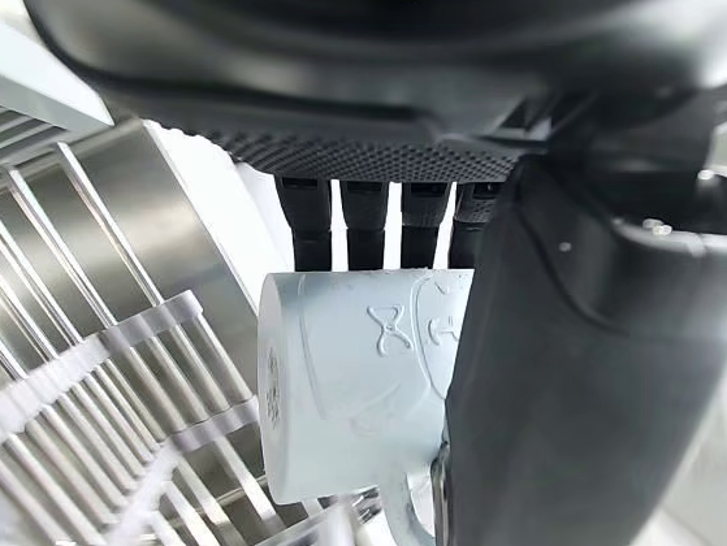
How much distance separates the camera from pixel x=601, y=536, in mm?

56

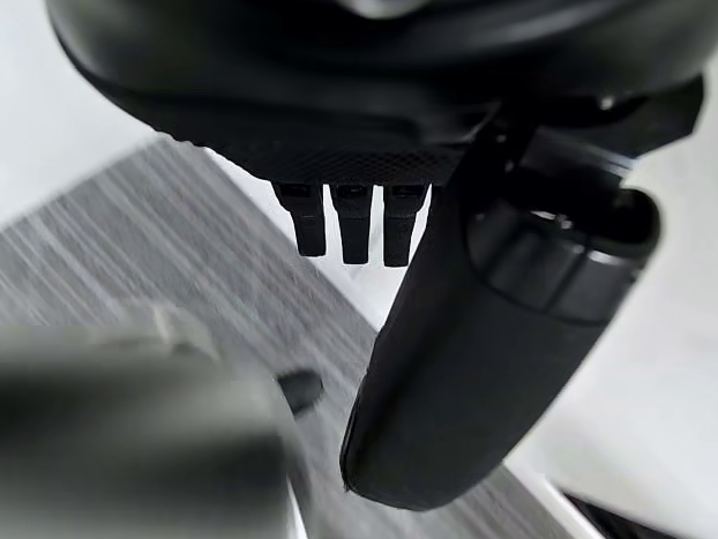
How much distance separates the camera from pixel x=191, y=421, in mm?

112

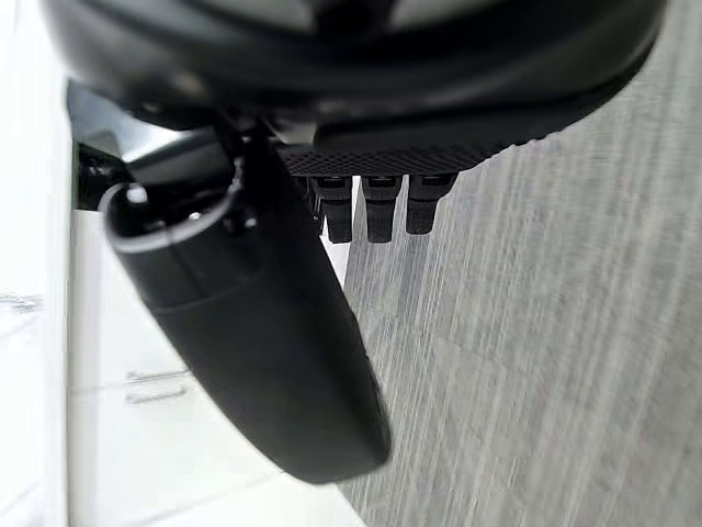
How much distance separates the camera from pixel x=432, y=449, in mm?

824

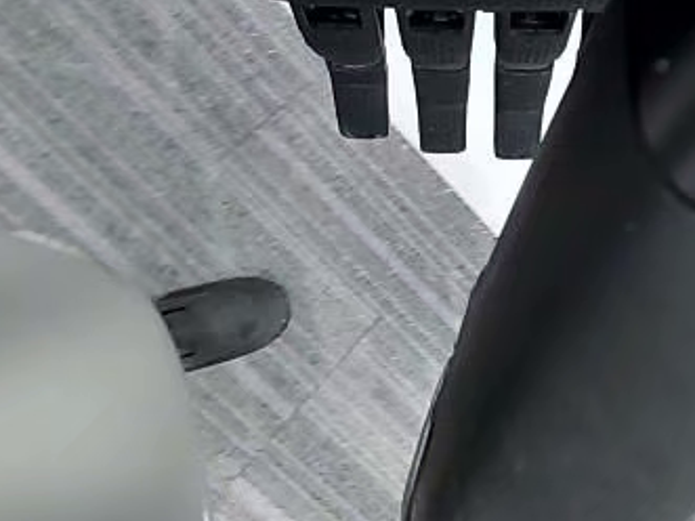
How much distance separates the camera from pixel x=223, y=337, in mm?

578

